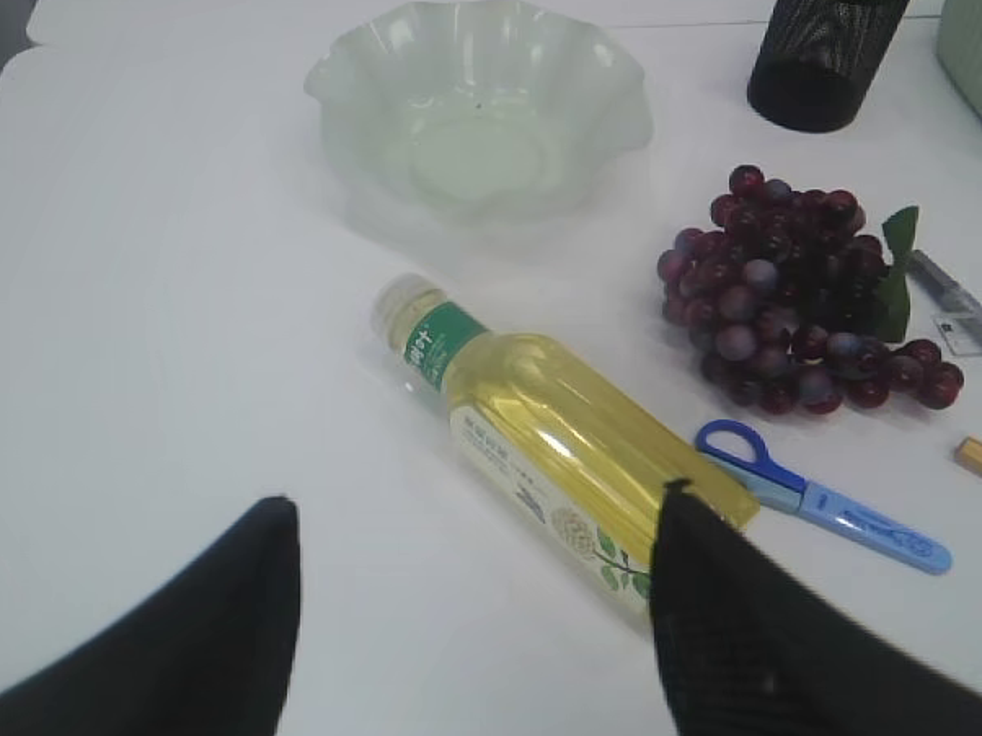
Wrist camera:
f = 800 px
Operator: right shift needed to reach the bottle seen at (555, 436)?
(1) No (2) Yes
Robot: 2
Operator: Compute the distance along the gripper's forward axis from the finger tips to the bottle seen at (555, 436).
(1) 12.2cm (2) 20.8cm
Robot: 2
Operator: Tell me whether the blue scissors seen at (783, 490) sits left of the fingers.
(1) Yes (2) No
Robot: 2
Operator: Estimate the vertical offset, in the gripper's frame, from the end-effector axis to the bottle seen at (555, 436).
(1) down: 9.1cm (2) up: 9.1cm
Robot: 1
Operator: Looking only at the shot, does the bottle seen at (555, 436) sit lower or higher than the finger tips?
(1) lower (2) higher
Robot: 2
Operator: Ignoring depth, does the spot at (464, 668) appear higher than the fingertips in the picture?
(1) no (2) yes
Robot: 1
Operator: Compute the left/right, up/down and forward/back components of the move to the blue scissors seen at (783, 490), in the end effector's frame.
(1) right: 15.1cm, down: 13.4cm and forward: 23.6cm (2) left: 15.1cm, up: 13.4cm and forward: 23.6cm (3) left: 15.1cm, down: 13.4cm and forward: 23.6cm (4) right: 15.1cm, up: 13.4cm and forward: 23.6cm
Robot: 1
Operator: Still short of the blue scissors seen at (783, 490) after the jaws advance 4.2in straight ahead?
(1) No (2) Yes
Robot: 2
